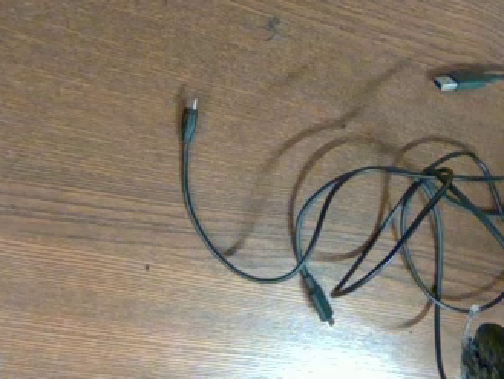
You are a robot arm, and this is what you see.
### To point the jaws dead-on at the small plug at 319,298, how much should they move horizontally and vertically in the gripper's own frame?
57 mm to the right / 170 mm down

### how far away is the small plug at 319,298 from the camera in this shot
360 mm

